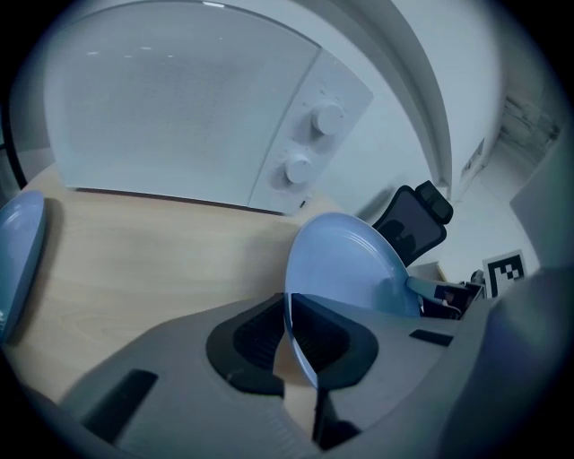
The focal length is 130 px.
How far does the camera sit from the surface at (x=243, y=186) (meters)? 0.189 meters.
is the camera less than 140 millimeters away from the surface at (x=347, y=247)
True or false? False.
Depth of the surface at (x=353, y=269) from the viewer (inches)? 7.4 inches.
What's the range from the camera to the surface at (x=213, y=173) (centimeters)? 16.0 centimeters.
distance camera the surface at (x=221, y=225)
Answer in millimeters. 196 millimeters.
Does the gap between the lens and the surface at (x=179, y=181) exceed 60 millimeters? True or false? True.
